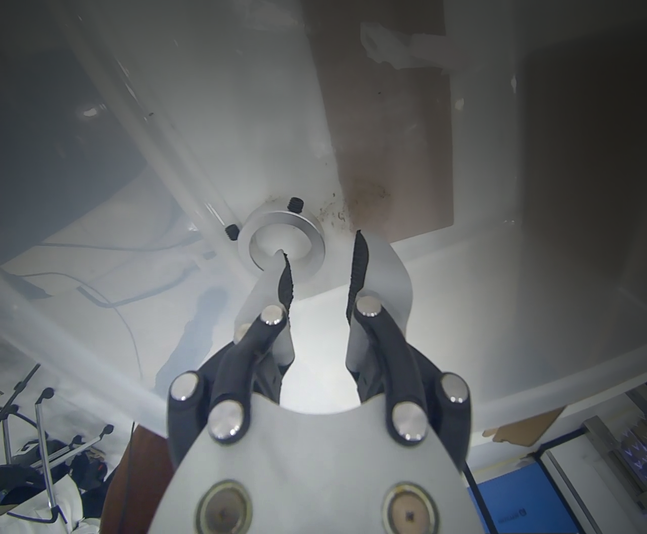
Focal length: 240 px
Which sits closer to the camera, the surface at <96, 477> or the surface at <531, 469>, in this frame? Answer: The nearer one is the surface at <96, 477>.
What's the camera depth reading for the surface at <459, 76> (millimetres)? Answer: 108 millimeters or so.
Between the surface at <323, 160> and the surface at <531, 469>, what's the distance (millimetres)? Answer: They're about 4863 millimeters apart.
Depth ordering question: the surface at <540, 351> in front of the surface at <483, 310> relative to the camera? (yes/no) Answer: yes
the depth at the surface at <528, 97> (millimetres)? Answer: It's about 108 millimeters away.
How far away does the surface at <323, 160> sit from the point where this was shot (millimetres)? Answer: The camera is 126 millimeters from the surface at <323, 160>.
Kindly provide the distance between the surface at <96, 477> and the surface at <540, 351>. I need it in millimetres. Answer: About 2614 millimeters apart.
